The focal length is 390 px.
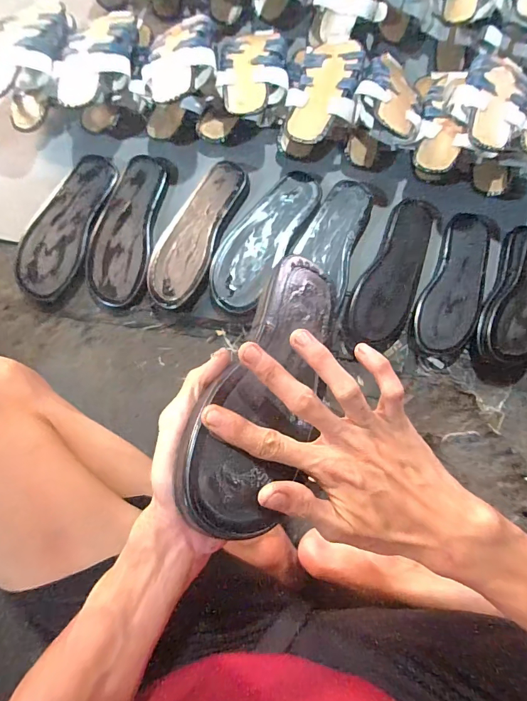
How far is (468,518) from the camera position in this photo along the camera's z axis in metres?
0.248

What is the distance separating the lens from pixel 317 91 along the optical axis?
642 mm

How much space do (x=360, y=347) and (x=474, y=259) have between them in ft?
1.647

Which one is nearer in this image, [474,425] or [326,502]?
[326,502]

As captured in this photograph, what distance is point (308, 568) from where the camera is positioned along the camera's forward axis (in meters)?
0.473

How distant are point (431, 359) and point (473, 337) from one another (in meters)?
0.079

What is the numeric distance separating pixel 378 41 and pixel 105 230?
617 millimetres

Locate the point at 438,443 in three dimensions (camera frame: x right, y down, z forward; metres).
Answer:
(0.289, 0.156, 0.619)

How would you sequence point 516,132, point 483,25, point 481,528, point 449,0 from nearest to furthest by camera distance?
1. point 481,528
2. point 516,132
3. point 449,0
4. point 483,25

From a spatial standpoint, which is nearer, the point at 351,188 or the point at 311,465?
the point at 311,465

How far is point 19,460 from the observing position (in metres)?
0.309

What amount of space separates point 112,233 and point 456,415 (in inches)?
25.10

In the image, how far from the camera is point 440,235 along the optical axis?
684 mm

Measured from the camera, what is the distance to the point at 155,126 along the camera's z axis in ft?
2.285

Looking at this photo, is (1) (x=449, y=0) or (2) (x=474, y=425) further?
(1) (x=449, y=0)

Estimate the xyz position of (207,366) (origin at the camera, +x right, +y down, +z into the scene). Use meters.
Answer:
(-0.040, 0.014, 0.294)

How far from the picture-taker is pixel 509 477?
593 millimetres

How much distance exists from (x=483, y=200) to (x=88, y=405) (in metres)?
0.732

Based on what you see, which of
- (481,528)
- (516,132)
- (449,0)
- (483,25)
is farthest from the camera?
(483,25)

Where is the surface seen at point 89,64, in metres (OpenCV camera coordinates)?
(-0.264, -0.432, 0.659)

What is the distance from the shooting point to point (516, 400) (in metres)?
0.644

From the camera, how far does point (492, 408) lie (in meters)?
0.638

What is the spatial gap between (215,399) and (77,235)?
0.513 m
